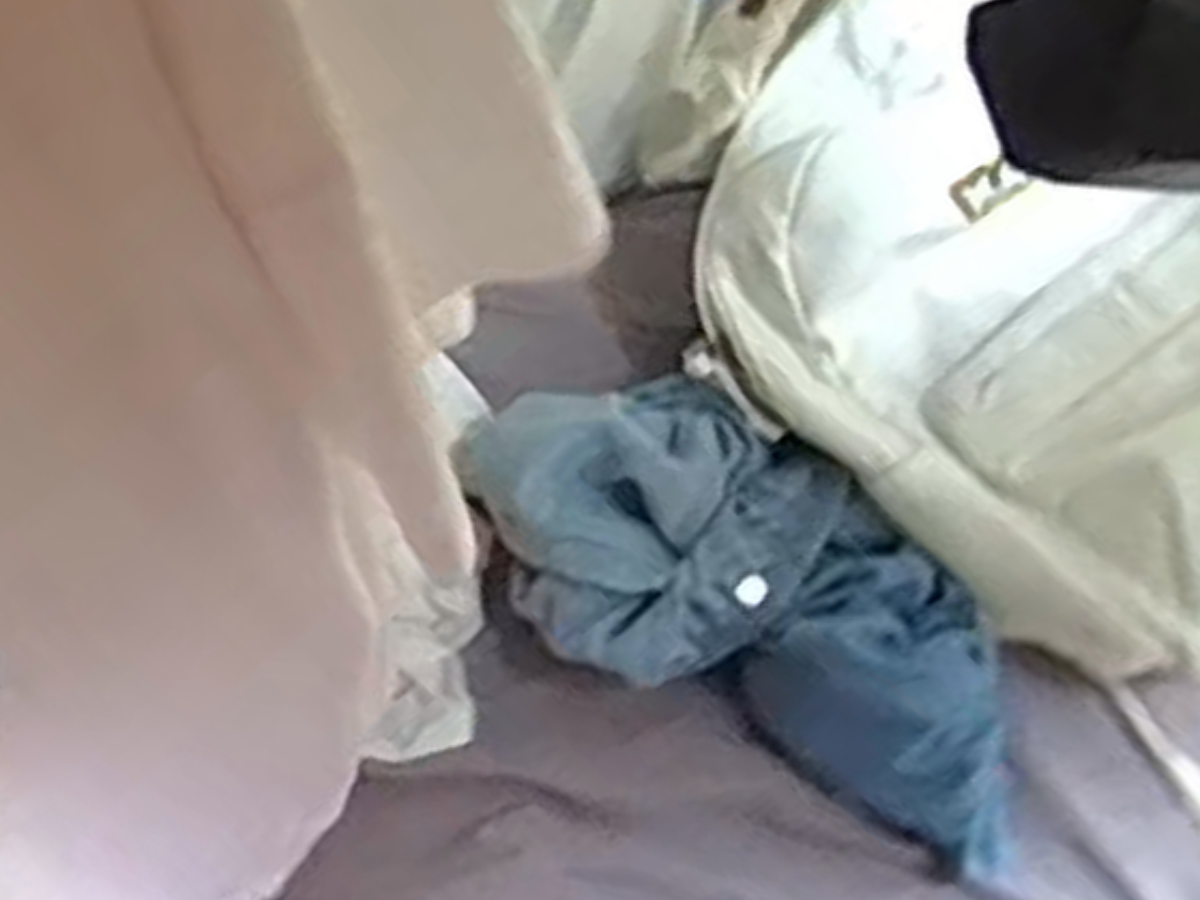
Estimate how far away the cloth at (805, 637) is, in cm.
89.7
